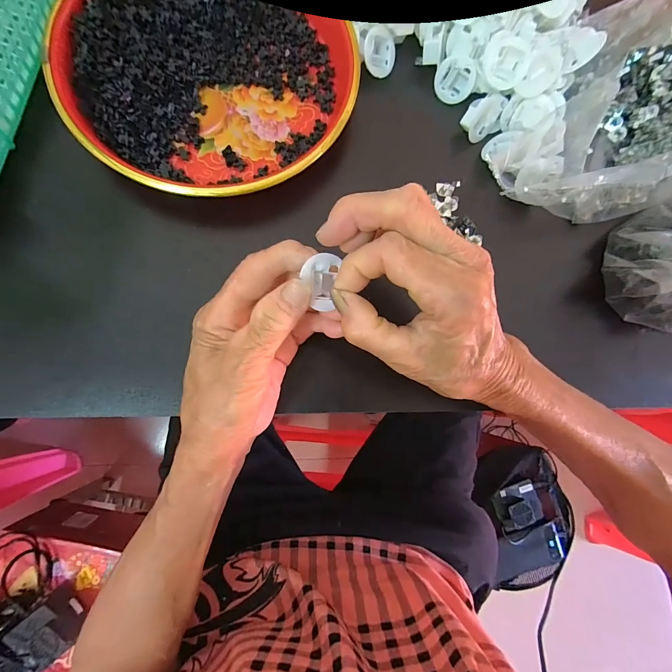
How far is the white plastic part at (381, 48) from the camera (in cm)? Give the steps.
Opposite edges: (379, 24), (379, 79)
Physical size ~ 4.5 cm
Apparent size = 79 - 24 = 55 px
Focal length ~ 340 px
Depth = focal length * physical size / apparent size = 340 * 4.5 / 55 = 27.8 cm
